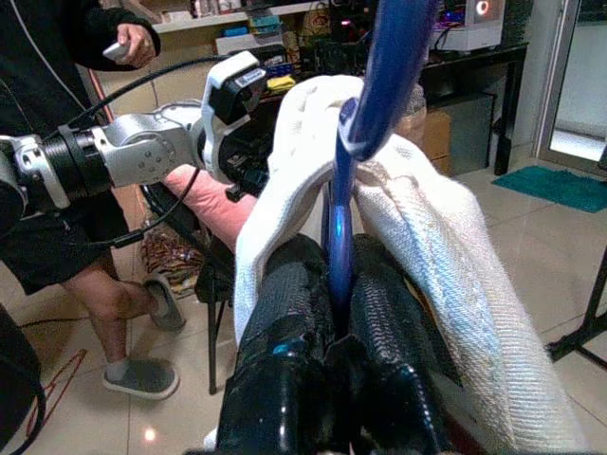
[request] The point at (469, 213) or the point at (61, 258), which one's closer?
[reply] The point at (469, 213)
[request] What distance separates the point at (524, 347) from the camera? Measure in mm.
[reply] 68 mm
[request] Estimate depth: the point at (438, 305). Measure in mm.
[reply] 70 mm
